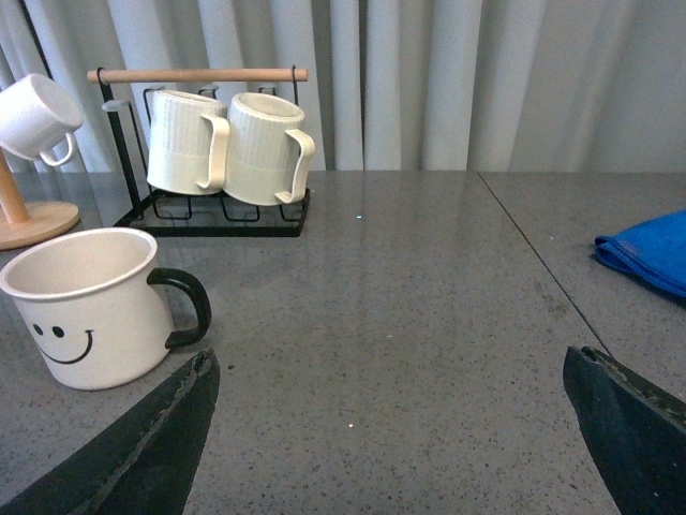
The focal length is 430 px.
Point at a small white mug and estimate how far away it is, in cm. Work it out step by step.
Location: (189, 129)
Edge pixels: (185, 193), (191, 93)
Span in the image = sqrt((191 - 185)^2 + (193 - 93)^2) = 100 px
Actual span ≈ 10.3 cm
Distance from the camera = focal length * actual span / span in the image = 430 * 10.3 / 100 = 44.3 cm
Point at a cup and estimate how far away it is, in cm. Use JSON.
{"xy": [89, 297], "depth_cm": 26.1}
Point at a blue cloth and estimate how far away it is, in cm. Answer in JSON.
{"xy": [649, 251], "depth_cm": 42.1}
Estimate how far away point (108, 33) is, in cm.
63.3
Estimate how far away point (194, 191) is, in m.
0.464
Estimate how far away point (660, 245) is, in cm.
42.3
